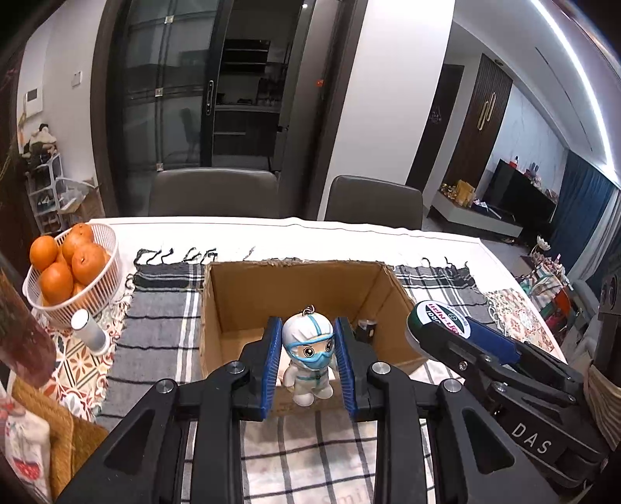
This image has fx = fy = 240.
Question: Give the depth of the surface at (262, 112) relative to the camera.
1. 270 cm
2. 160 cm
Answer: 1

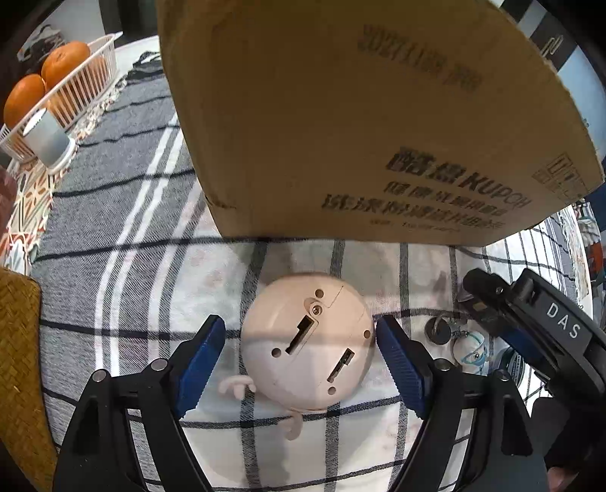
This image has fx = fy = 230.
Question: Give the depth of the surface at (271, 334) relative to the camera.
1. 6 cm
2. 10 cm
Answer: 2

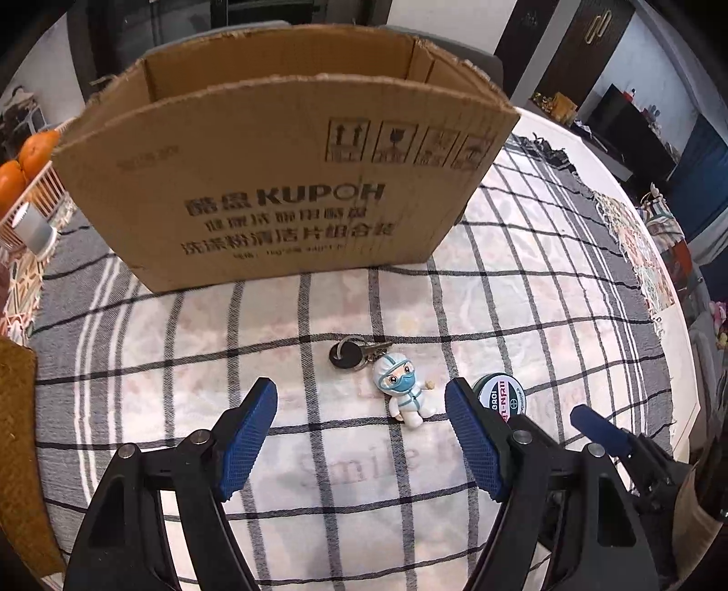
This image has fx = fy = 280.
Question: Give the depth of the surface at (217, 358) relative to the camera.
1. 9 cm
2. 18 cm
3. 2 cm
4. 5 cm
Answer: 2

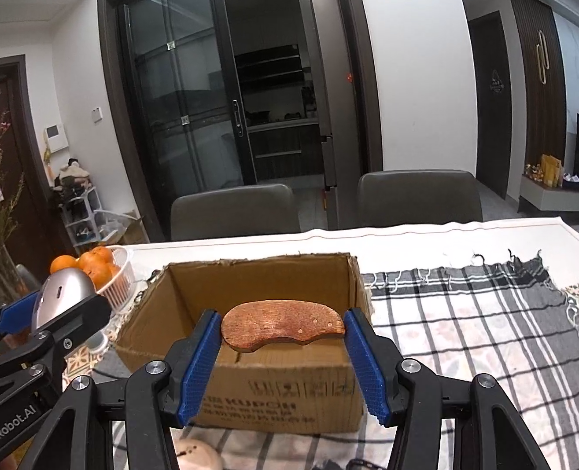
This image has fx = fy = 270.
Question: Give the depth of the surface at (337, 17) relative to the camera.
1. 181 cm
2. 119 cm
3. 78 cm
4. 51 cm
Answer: 2

